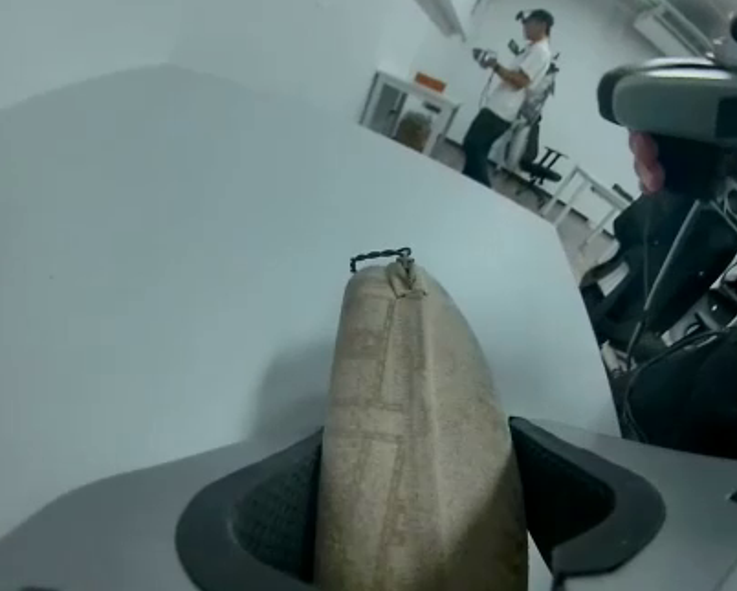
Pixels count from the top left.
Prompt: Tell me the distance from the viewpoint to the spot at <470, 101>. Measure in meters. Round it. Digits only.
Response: 2.91

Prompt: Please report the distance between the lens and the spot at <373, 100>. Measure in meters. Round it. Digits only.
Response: 1.77

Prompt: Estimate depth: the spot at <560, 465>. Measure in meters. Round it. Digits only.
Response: 0.06

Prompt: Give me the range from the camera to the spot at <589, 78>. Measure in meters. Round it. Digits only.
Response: 2.31

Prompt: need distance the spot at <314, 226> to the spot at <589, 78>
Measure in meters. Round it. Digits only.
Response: 4.48

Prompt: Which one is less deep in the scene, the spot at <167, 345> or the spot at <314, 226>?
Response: spot at <167, 345>

